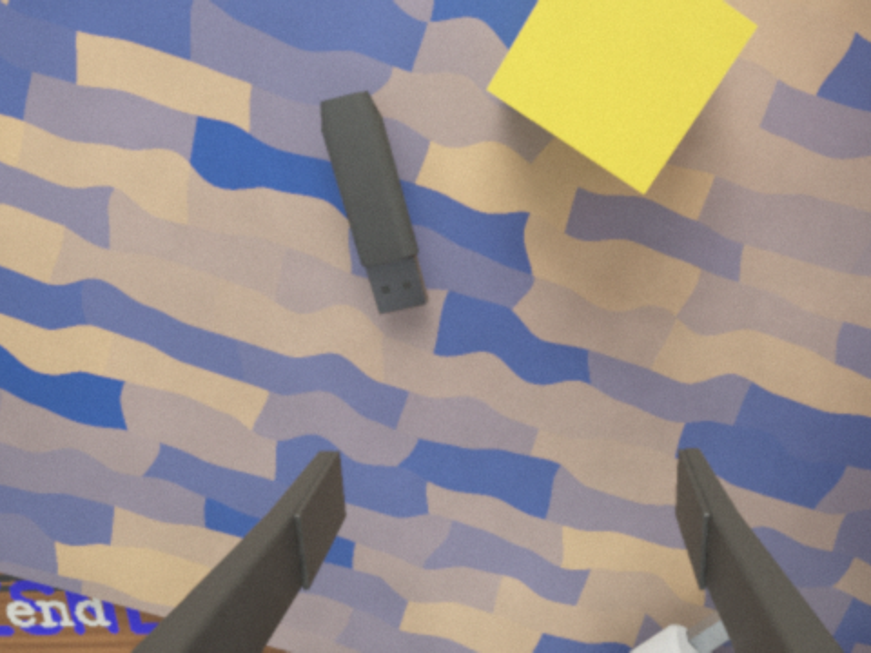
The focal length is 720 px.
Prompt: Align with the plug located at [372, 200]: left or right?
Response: left

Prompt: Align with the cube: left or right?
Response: right

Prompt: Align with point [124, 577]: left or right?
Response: left

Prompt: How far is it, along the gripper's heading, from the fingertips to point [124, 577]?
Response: 21 mm

